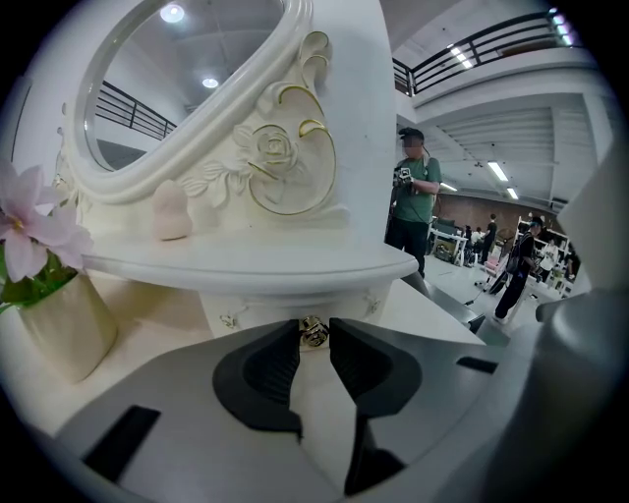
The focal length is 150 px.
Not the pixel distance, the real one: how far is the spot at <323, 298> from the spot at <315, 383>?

2.9 inches

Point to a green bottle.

no green bottle visible

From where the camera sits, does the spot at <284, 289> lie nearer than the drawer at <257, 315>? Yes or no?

yes

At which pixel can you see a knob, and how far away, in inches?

<313, 334>, 3.9 inches

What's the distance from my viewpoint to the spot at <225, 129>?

5.3 inches

